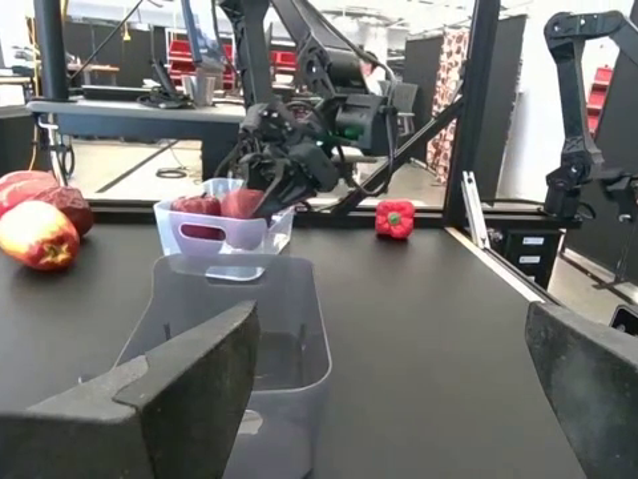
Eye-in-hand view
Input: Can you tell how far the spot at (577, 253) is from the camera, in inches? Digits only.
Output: 116.4
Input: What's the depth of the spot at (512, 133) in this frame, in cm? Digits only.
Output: 349.1
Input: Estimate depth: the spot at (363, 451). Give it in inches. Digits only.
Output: 12.0
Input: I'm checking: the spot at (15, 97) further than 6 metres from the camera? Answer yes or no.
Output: No.
